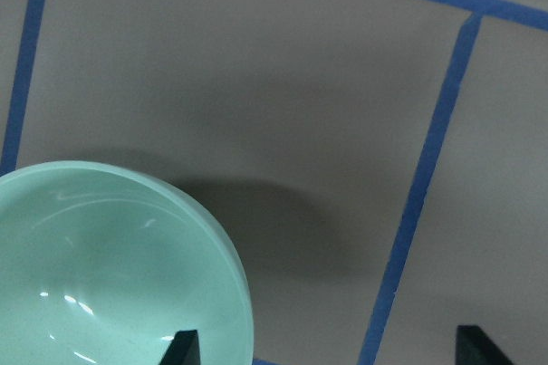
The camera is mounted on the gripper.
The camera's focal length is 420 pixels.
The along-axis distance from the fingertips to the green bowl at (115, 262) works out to 8 centimetres.
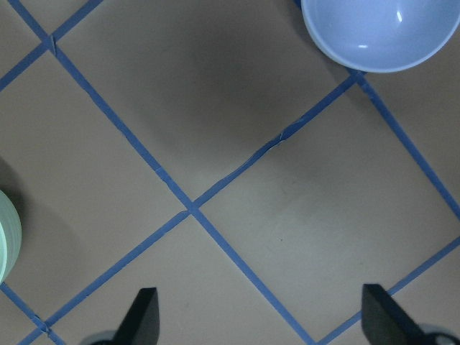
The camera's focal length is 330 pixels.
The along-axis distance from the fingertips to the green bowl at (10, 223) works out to 19 centimetres.
